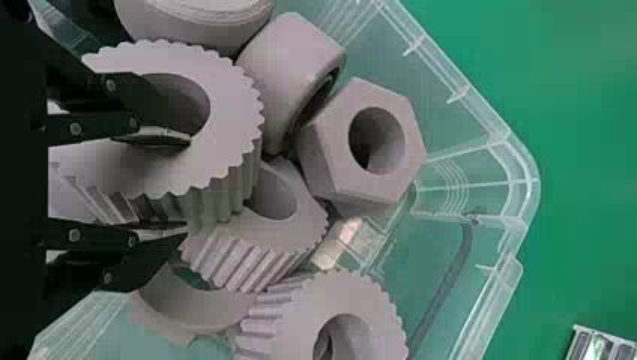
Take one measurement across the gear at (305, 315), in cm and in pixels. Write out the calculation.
Actual span ≈ 10.0 cm
Edges: (250, 315), (395, 315)
Span in pixels = 395 − 250 = 145 px
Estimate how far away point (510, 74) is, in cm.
45.7
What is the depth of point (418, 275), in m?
0.28
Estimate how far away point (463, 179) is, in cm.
29.5
